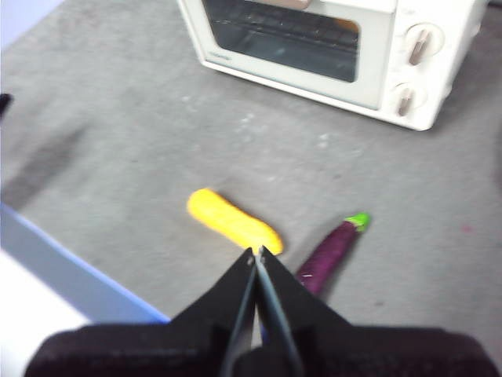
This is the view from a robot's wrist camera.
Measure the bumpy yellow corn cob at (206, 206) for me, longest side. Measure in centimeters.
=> 13.3
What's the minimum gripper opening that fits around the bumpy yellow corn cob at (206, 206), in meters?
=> 0.034
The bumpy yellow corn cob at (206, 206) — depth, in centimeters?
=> 42.9
